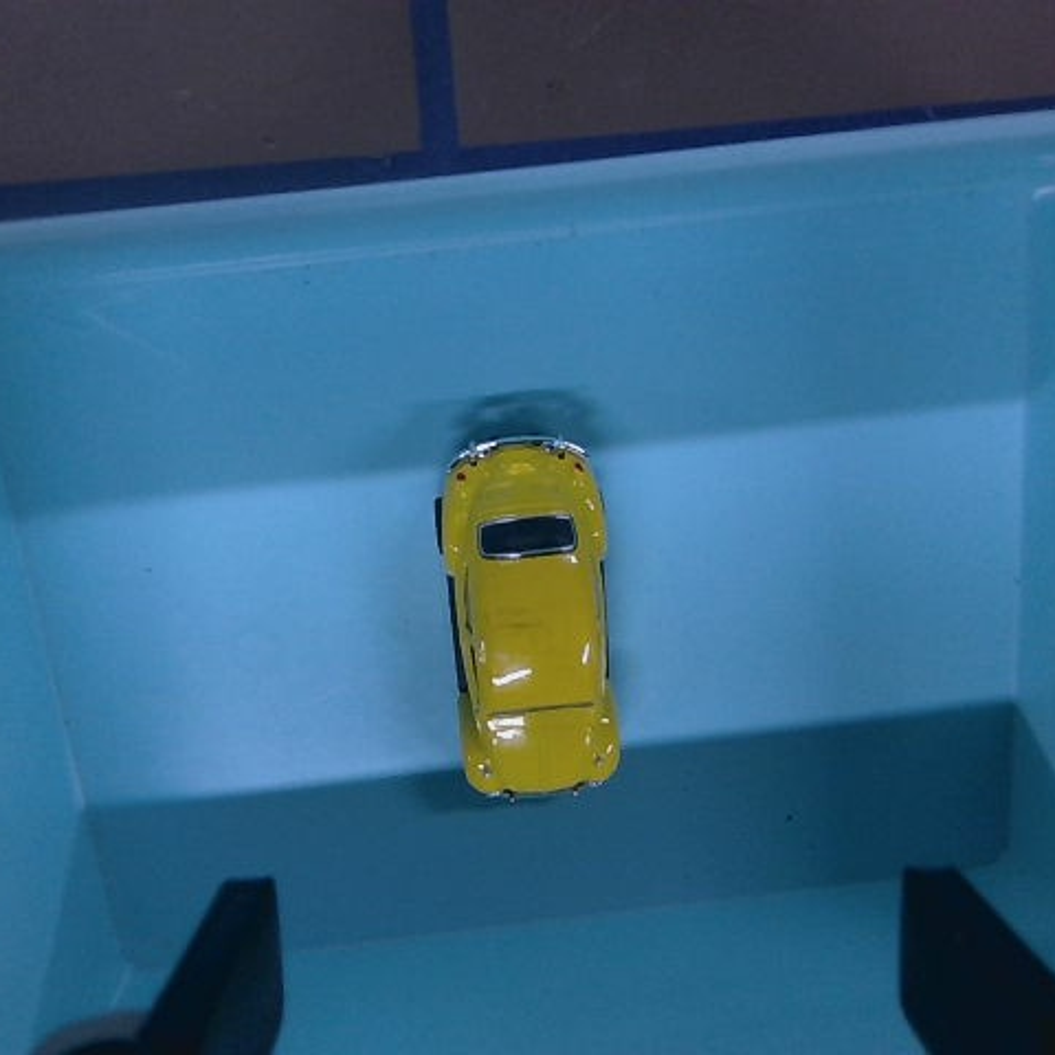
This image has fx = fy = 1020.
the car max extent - 102 mm
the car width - 42 mm
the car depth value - 268 mm
